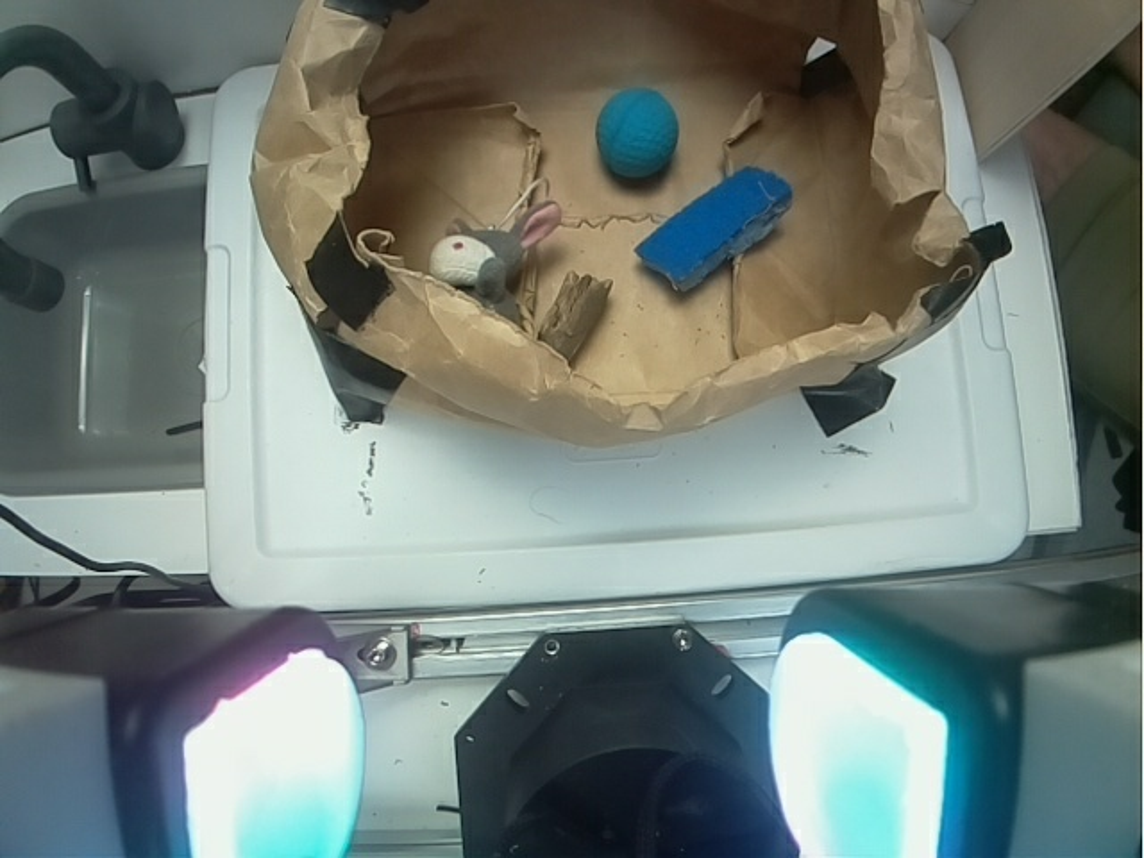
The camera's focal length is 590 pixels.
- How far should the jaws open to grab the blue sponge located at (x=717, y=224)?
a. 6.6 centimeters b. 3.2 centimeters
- b
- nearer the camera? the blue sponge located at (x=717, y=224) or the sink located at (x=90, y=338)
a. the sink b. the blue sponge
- b
